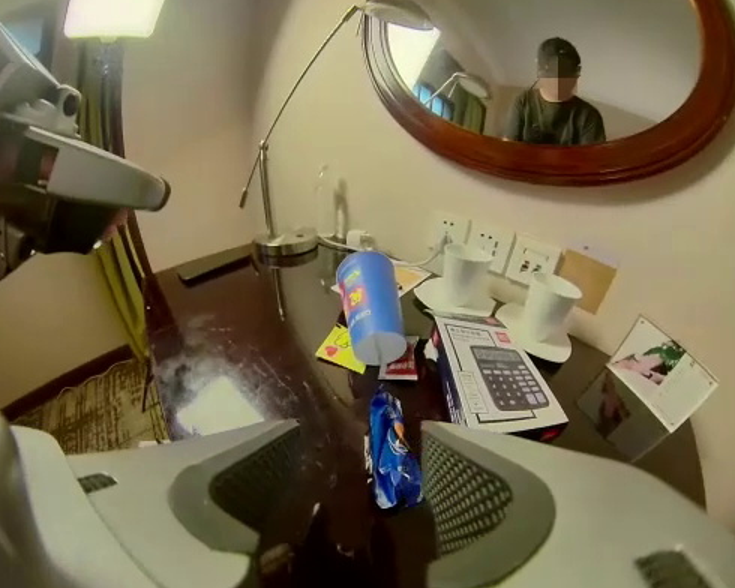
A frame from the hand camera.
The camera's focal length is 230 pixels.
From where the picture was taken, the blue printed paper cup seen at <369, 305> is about 0.26 meters away.
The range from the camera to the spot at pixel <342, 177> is 0.65 meters.
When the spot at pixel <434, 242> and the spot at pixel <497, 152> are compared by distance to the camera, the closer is the spot at pixel <497, 152>.
